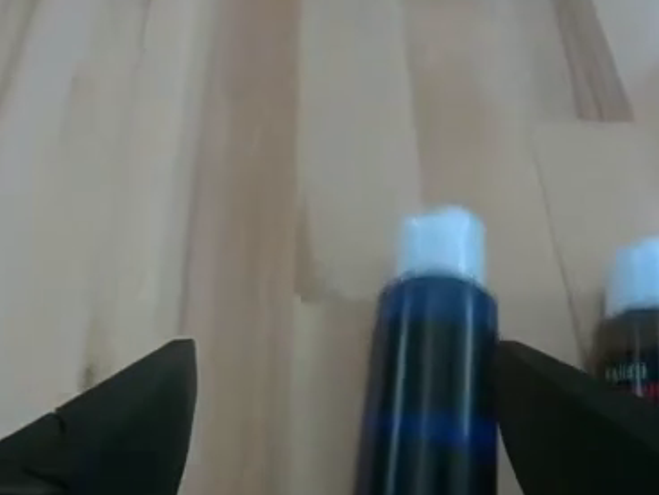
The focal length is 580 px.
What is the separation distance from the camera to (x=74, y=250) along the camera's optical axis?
185 millimetres

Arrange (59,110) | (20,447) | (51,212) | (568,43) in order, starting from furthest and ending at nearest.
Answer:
(568,43)
(59,110)
(51,212)
(20,447)

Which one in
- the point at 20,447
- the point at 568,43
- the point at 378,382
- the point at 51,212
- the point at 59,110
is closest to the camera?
the point at 20,447

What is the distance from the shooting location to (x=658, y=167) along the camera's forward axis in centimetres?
21.9

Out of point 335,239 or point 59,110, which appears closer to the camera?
point 335,239

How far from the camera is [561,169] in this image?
0.22 m

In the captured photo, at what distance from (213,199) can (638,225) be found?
14.7 cm

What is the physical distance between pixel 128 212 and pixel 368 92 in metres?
0.10

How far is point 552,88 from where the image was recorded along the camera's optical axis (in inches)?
9.31

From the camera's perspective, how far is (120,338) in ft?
0.56

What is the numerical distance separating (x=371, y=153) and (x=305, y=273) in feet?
0.18

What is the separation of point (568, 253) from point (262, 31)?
149 mm

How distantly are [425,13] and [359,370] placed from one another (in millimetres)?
164

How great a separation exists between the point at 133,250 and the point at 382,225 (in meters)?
0.08

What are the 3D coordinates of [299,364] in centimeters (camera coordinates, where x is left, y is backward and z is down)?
(0.9, -17.1, 3.5)

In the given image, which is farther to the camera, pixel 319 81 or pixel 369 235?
pixel 319 81

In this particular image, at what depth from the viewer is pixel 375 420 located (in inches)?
5.46

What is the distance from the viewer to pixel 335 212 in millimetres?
199

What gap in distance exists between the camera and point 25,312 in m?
0.17

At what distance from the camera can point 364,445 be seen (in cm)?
13.9

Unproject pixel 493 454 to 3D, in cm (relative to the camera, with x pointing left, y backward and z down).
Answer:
(-3.8, -13.6, 4.9)

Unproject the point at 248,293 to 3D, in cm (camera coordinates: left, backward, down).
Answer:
(2.6, -18.2, 1.4)

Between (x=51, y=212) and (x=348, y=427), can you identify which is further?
(x=51, y=212)
